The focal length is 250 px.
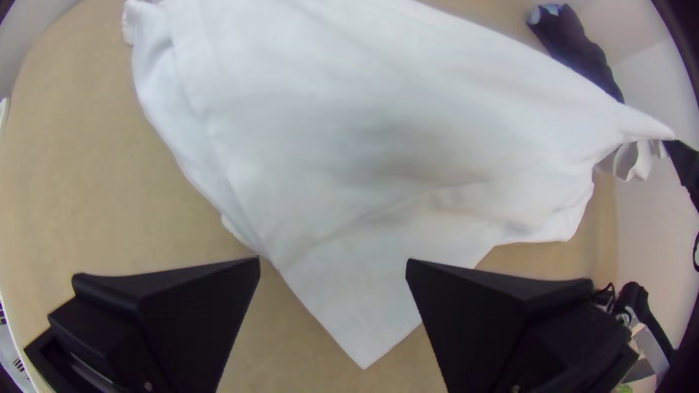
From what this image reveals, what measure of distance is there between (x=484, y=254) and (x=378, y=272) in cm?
10.3

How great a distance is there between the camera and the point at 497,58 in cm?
23.1

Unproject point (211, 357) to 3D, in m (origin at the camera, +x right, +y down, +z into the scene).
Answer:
(-0.039, 0.050, 0.063)

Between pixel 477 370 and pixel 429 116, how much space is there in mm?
181

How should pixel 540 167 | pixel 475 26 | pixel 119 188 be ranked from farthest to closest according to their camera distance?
pixel 475 26 → pixel 540 167 → pixel 119 188

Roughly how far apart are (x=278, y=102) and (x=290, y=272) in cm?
11.9

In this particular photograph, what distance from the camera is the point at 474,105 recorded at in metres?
0.199

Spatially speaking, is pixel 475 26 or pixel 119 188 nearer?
pixel 119 188

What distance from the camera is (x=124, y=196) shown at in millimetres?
147

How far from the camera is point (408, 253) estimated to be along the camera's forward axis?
0.180 metres

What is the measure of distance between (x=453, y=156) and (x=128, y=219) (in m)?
0.263

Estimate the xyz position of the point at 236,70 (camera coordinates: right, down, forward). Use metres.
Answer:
(-0.072, -0.098, 0.162)

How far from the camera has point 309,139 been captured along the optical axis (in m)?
0.166

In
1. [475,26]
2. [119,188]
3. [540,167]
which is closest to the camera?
[119,188]

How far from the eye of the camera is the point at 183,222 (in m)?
0.156

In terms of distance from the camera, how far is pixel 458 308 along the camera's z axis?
6.7cm

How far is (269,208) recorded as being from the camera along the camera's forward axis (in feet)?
0.516

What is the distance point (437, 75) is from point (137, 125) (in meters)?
0.267

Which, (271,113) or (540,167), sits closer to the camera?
(271,113)

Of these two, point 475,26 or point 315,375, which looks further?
point 475,26

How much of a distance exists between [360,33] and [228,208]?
7.35 inches

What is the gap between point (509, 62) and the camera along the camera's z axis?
23.6 centimetres

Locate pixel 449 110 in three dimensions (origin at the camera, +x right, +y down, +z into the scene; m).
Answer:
(0.102, -0.078, 0.190)
